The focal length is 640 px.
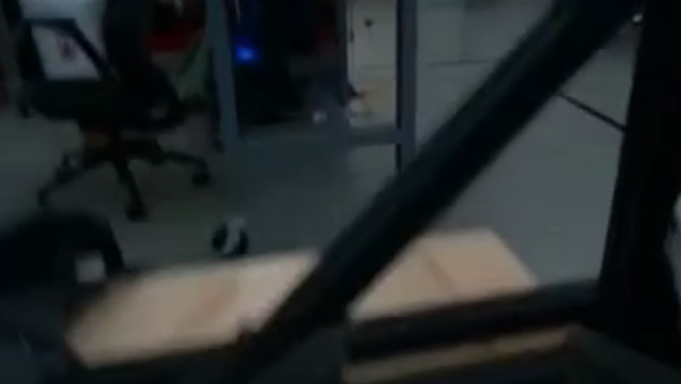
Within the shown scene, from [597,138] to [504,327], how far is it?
2858 millimetres

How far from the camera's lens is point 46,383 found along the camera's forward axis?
311 mm

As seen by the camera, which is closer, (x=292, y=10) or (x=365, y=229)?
(x=365, y=229)

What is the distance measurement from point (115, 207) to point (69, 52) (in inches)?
39.20

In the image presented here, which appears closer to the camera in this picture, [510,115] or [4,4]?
[510,115]

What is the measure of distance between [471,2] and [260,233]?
13.024ft

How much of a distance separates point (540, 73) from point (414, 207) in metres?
0.068

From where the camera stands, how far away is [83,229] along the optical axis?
0.439 m

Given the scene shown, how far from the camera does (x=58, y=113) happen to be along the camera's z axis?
2630 millimetres

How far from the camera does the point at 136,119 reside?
2.760m

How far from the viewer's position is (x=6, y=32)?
12.337 feet

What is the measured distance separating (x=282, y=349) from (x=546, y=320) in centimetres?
16.4

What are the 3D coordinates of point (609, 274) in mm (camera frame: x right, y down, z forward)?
(134, 41, 304)

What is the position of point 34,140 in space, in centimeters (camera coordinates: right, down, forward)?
(-146.2, -23.7, 323.1)

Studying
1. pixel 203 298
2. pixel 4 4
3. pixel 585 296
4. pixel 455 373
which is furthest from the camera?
pixel 4 4

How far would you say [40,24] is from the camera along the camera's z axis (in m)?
2.973

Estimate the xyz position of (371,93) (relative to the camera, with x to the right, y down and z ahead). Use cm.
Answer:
(14.3, -43.6, 291.1)

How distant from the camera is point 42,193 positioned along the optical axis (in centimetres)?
265.7

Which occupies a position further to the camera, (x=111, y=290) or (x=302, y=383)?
(x=111, y=290)

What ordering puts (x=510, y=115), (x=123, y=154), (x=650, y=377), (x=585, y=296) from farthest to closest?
(x=123, y=154), (x=585, y=296), (x=510, y=115), (x=650, y=377)

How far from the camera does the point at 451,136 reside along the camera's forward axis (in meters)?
0.243

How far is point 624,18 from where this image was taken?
0.763 feet

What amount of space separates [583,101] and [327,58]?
58.41 inches
